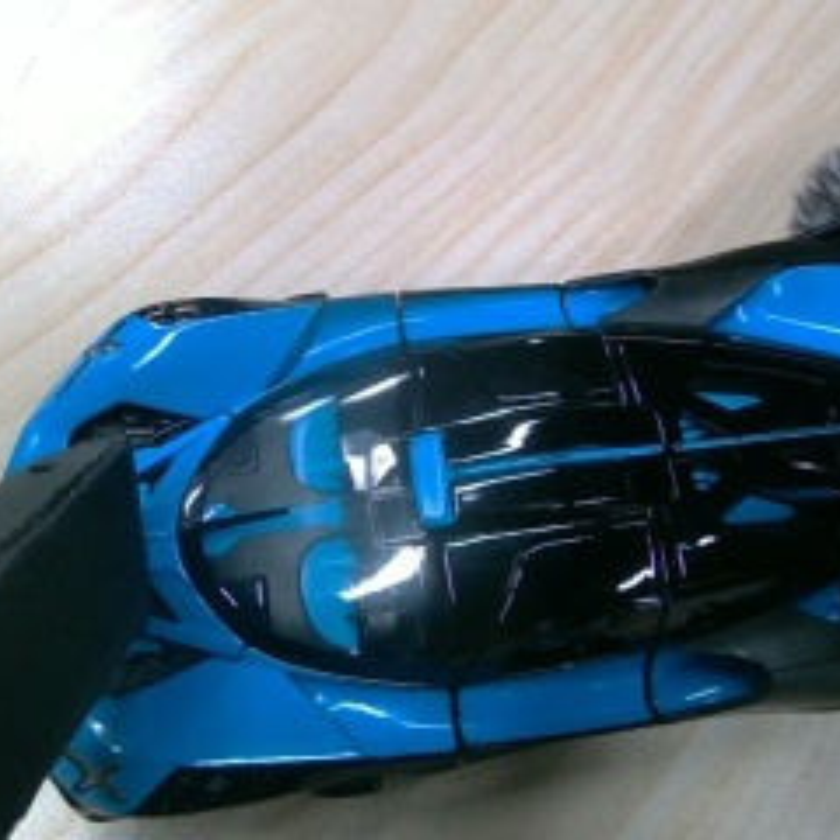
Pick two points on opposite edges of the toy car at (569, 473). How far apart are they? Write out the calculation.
Actual span ≈ 6.1 cm
Edges: (542, 284), (606, 728)
Span in pixels = √((606 - 542)² + (728 - 284)²) = 449 px
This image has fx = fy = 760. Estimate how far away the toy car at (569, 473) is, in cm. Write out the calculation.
Depth = focal length · actual span / span in pixels = 760 · 6.1 / 449 = 10.3 cm
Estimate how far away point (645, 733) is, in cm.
11.3
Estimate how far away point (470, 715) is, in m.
0.092
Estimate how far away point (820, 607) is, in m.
0.092
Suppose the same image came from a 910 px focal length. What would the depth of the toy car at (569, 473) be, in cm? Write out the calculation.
Depth = focal length · actual span / span in pixels = 910 · 6.1 / 449 = 12.4 cm
